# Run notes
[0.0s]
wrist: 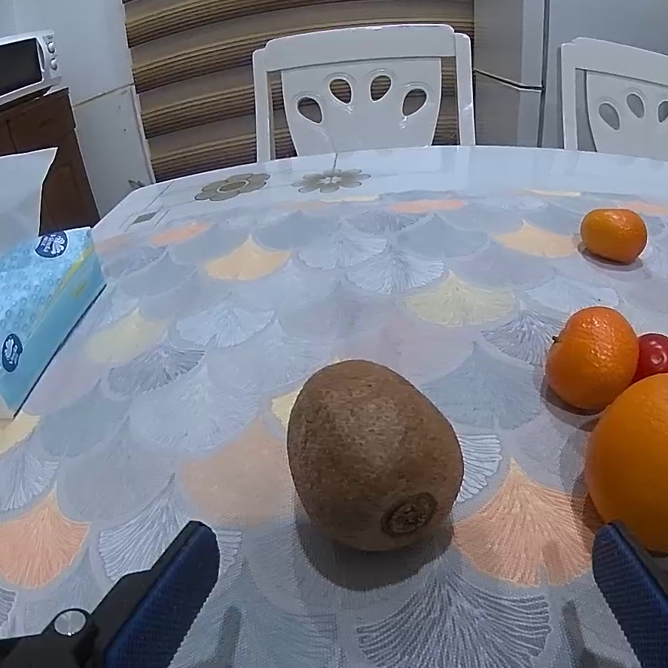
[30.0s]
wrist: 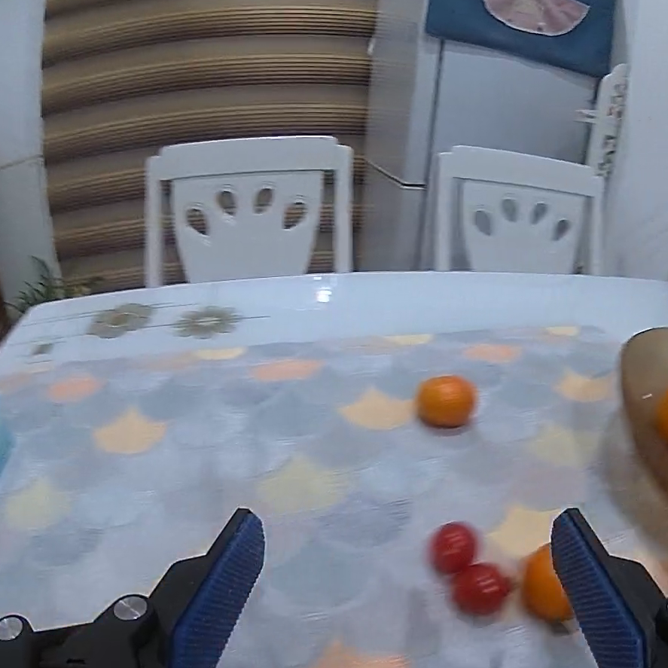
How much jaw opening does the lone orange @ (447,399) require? 4.7 centimetres.
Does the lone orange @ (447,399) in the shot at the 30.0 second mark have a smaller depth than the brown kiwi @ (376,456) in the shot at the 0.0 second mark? No.
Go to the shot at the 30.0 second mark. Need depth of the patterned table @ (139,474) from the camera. 27.9 centimetres.
